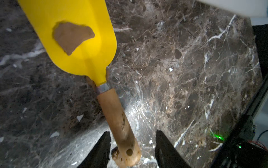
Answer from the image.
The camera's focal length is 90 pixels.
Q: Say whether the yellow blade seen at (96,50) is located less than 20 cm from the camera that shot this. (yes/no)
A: yes
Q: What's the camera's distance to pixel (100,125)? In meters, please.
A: 0.120 m
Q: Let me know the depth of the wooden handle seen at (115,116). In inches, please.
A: 3.9 in
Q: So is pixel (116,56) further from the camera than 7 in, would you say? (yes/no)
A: no
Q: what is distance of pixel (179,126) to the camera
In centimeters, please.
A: 17.4 cm
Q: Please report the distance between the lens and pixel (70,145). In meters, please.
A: 0.108 m
